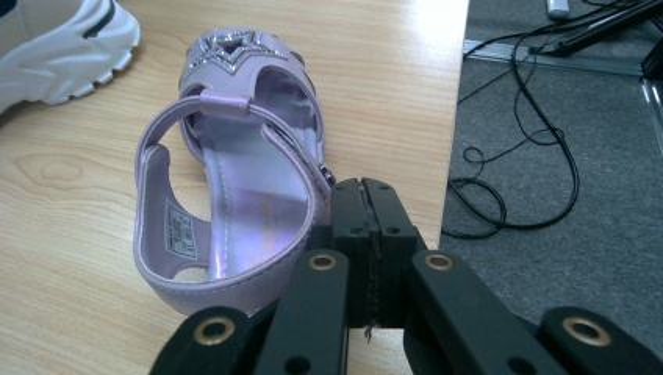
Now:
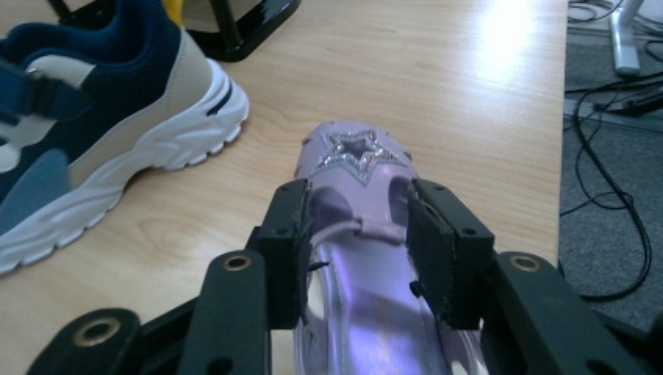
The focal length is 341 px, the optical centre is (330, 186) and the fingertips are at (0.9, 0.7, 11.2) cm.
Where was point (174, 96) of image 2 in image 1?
[31, 10]
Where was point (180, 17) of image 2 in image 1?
out of view
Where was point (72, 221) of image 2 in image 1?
out of view
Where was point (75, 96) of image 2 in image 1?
out of view
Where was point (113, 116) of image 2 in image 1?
out of view
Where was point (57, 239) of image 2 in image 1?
out of view
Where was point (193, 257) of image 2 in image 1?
[77, 186]
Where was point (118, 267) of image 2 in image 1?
out of view
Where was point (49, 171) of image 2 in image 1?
out of view
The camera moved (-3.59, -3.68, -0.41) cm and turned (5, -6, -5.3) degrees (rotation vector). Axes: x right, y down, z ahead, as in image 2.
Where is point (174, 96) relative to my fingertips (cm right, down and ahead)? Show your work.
In image 1: (31, 10)
Lens distortion: small
Without the rotation = (31, 10) rotated by (-5, 6, 5.3) degrees = (113, 36)
Disparity in x = 113 − 174 = -61 px
Pixels from centre = 113 − 330 = -217 px
Depth = (focal length × move right − pixels from centre × move ahead) / disparity = (341 × (-3.59) − (-217) × (-0.41)) / (-61) = (-1224.19 − 88.97) / (-61) = -1313.16 / (-61) = 21.5 cm
Right of the camera = (x − centre x) × depth / focal length = (174 − 330) × 21.5 / 341 = -9.8 cm
Down from the camera = (y − centre y) × depth / focal length = (96 − 186) × 21.5 / 341 = -5.7 cm
Offset = (right, down, depth) − fingertips = (-9.8, -5.7, 21.5) − (0.9, 0.7, 11.2) = (-10.7, -6.4, 10.3) cm
Between the fingers? no
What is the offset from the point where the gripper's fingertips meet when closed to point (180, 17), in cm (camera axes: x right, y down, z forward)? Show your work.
In image 1: out of view, so can't triangulate
Depth by eye ≈ 21.4 cm
Right of the camera = (x − centre x) × depth / focal length = (180 − 330) × 21.4 / 341 = -9.4 cm
Down from the camera = (y − centre y) × depth / focal length = (17 − 186) × 21.4 / 341 = -10.6 cm
Offset = (right, down, depth) − fingertips = (-9.4, -10.6, 21.4) − (0.9, 0.7, 11.2) = (-10.3, -11.3, 10.2) cm
Between the fingers? no
